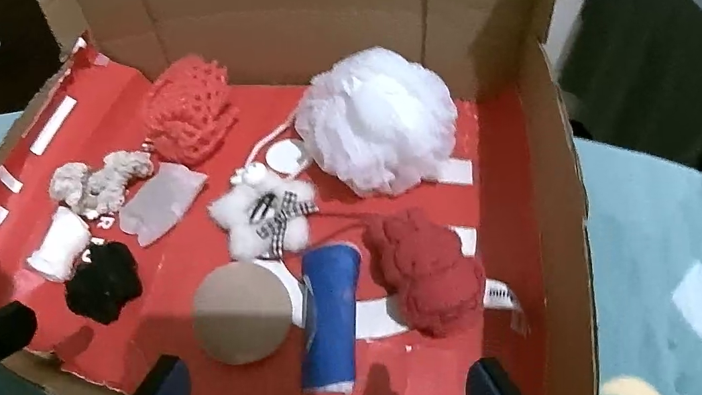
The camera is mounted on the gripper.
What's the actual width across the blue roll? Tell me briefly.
2.4 centimeters or so.

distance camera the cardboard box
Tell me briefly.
24.6 centimeters from the camera.

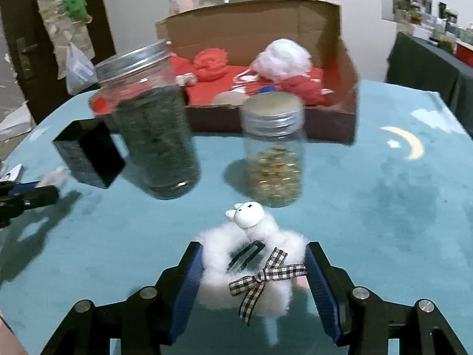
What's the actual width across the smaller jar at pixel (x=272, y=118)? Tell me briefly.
4.0 centimeters or so.

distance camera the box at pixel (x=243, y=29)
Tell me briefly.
37.7 centimeters from the camera.

